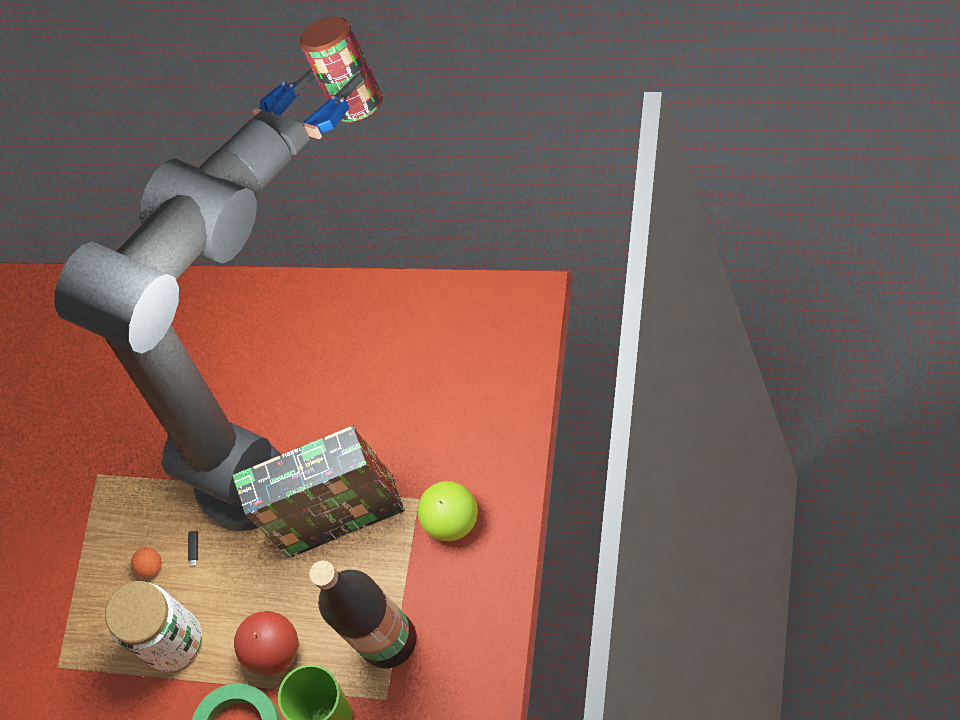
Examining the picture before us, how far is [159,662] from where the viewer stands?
10.816 ft

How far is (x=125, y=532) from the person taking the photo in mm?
3431

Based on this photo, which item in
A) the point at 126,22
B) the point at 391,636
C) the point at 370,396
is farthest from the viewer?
the point at 126,22

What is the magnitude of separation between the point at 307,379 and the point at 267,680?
41.1 centimetres

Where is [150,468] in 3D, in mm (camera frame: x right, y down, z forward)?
(-440, 145, 3457)

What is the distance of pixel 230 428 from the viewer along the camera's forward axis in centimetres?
324.0

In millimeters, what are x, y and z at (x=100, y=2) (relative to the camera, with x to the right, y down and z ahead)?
(-705, -664, 4807)

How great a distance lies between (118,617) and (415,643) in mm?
375

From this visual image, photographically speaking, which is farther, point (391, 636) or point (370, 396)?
point (370, 396)

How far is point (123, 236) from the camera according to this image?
4.616 m

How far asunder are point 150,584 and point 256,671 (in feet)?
0.571

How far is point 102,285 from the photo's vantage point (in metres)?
2.879

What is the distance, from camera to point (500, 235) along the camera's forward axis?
14.596 ft

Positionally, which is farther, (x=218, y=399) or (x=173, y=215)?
(x=218, y=399)

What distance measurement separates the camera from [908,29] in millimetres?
4416

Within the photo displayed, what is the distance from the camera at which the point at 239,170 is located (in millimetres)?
3082

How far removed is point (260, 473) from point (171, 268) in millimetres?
357
